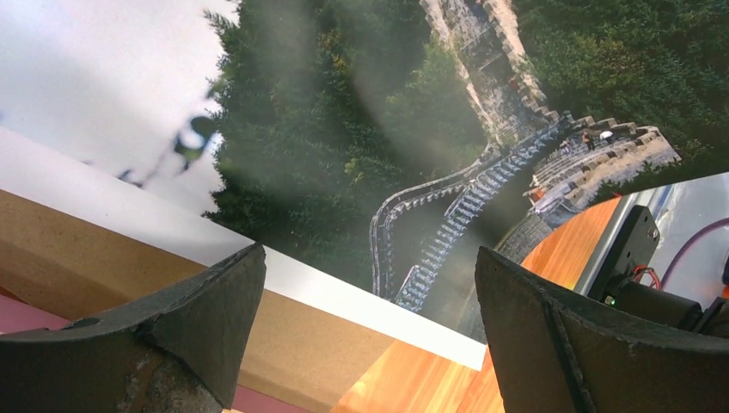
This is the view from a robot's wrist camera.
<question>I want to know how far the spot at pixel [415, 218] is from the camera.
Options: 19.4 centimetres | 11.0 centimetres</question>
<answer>19.4 centimetres</answer>
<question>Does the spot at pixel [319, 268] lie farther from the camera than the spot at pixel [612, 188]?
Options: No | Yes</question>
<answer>No</answer>
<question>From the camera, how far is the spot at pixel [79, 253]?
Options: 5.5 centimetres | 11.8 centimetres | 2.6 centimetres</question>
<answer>11.8 centimetres</answer>
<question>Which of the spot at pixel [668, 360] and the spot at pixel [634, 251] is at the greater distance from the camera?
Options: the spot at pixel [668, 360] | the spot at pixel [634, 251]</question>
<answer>the spot at pixel [634, 251]</answer>
